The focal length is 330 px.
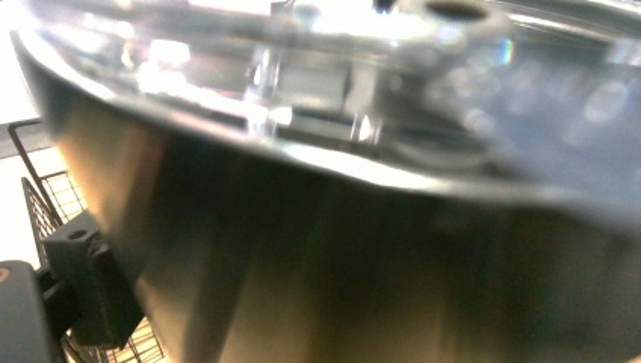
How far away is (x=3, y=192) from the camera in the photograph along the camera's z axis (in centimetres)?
33.2
